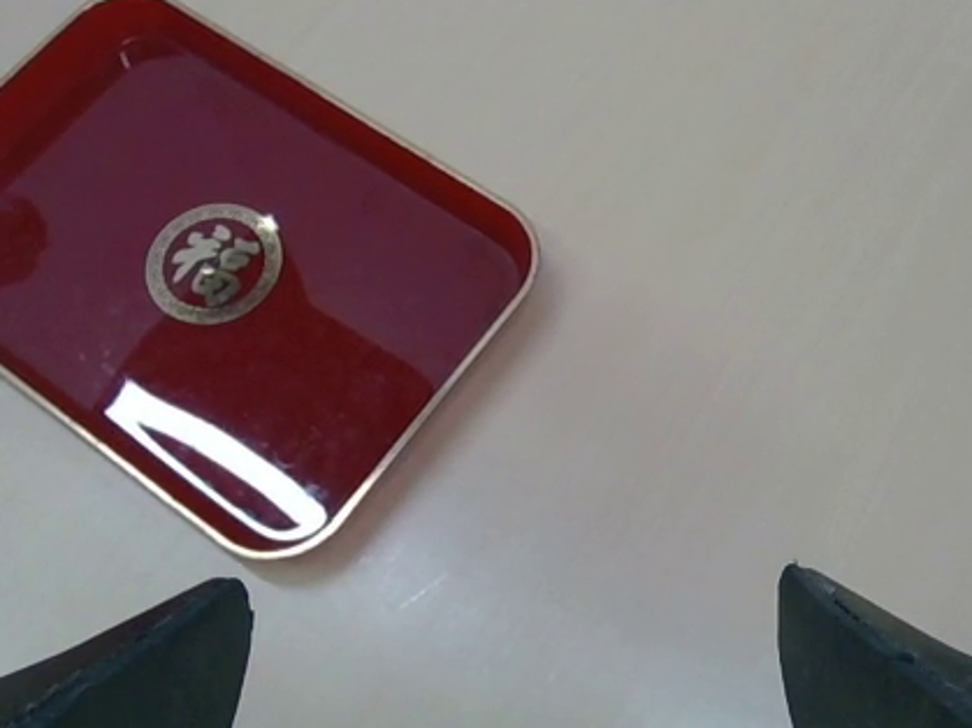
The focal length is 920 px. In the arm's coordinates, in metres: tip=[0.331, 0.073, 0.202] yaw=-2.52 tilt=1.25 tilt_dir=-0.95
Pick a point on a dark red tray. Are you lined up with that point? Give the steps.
Dark red tray: pixel (379, 358)
Where the gripper would land if lowered vertically: (532, 725)
Offset right in the image ≈ -0.058 m
Offset up in the image ≈ 0.137 m
Image right, in the arm's axes = (cos(yaw), sin(yaw)) = (cos(-2.52), sin(-2.52)) = (-0.813, -0.582)
Image up, in the arm's axes = (-sin(yaw), cos(yaw)) = (0.582, -0.813)
Move = offset right · image right + offset up · image up = -0.058 · (-0.813, -0.582) + 0.137 · (0.582, -0.813) = (0.127, -0.078) m
Goal = tip + move = (0.331, 0.073) + (0.127, -0.078) = (0.458, -0.005) m
Distance to move = √(0.127² + (-0.078)²) = 0.149 m
Lined up (within 0.02 m)? 0.149 ≥ 0.02, so no
